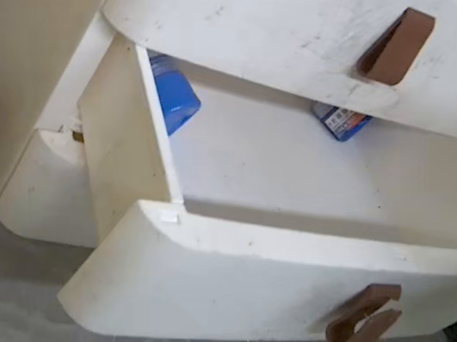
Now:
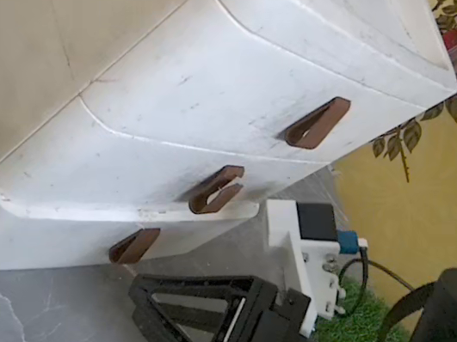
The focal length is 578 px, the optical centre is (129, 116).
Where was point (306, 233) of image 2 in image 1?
moved
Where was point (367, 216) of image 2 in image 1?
out of view
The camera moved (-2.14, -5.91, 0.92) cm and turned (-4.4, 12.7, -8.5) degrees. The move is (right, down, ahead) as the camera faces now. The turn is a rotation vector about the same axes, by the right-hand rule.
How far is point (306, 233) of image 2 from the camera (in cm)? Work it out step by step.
In image 1: it moved, so can't triangulate
Depth ~ 38.7 cm
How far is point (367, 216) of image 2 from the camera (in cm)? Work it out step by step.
In image 1: out of view, so can't triangulate
Depth ~ 88.0 cm
